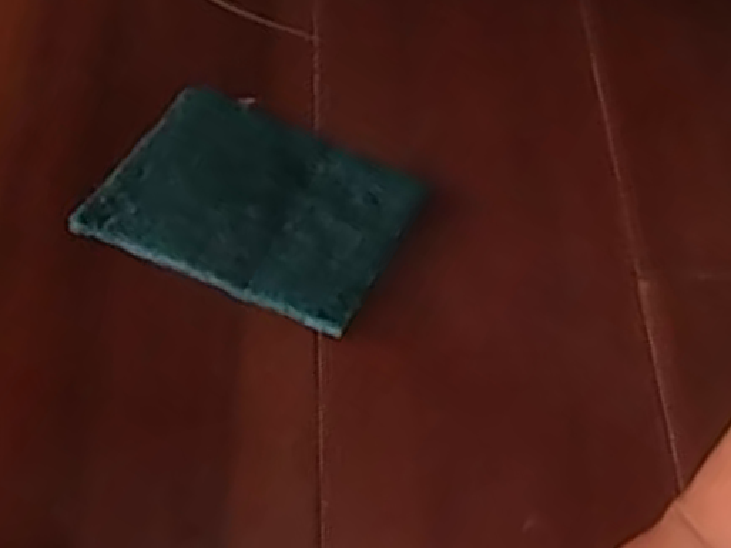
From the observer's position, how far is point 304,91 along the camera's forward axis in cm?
46.1

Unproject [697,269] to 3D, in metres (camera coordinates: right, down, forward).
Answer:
(0.133, -0.002, 0.421)

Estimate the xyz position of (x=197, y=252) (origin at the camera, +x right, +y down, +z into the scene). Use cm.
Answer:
(-6.4, -0.8, 40.4)

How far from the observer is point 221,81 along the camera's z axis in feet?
1.502

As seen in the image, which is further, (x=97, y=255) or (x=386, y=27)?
(x=386, y=27)

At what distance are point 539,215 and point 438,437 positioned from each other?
11.1cm

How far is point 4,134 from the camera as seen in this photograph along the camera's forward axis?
0.435m

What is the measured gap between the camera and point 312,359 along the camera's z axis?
38.7 centimetres

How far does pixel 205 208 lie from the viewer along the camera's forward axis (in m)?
0.415

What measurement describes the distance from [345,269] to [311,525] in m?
0.098

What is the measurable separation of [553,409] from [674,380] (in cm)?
4.9

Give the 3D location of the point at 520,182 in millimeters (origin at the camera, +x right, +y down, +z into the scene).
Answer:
(65, -38, 442)

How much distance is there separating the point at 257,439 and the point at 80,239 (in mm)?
108

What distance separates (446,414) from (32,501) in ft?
0.477

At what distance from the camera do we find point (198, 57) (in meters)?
0.464

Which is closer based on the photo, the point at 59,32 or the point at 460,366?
the point at 460,366

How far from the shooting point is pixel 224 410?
0.374 meters

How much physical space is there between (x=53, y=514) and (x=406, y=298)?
5.82 inches

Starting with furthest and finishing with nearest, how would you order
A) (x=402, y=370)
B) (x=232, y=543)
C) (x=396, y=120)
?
(x=396, y=120) > (x=402, y=370) > (x=232, y=543)

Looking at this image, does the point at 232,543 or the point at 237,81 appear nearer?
the point at 232,543

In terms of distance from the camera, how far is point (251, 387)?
14.94 inches

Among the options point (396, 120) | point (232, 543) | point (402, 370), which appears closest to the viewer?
point (232, 543)

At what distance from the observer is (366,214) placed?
419mm
